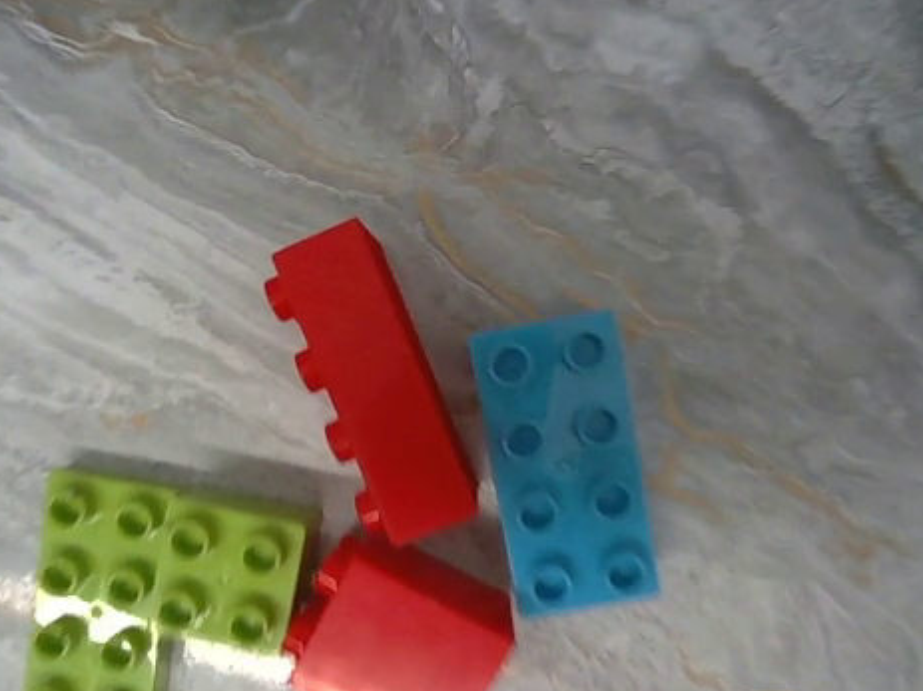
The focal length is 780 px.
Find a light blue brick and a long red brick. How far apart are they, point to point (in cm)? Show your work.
Light blue brick: at (567, 459), depth ≈ 16.7 cm
Long red brick: at (369, 377), depth ≈ 15.5 cm
Offset across the image ≈ 4.4 cm
Depth offset = 16.7 − 15.5 = 1.2 cm
Straight-line distance = √(offset across the image² + depth offset²) = √(4.4² + 1.2²) = 4.6 cm
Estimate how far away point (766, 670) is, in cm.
19.0
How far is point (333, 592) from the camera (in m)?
0.162
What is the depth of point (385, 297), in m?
0.154
